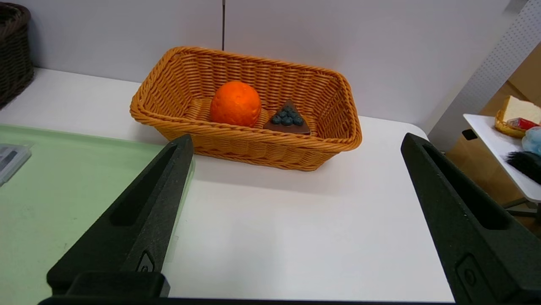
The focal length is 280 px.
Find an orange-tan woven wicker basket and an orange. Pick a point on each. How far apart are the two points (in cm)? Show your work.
Orange-tan woven wicker basket: at (192, 70), depth ~ 46.9 cm
Orange: at (235, 105), depth ~ 38.5 cm
Gap across the image ~ 11.3 cm
Depth gap = 46.9 - 38.5 = 8.4 cm
Total distance = sqrt(gap across the image**2 + depth gap**2) = sqrt(11.3**2 + 8.4**2) = 14.1 cm
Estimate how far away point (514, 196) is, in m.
1.567
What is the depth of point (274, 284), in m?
0.294
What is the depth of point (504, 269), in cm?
6.7
